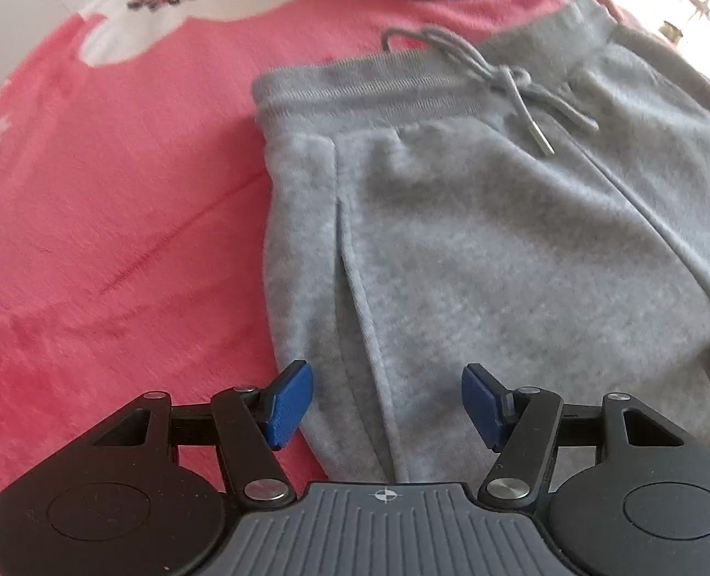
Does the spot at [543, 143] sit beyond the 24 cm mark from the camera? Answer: nope
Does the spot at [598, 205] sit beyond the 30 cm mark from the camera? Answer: nope
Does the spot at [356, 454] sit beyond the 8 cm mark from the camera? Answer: yep
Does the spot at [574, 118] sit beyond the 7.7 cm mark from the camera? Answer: yep
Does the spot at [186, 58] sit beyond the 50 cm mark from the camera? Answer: nope
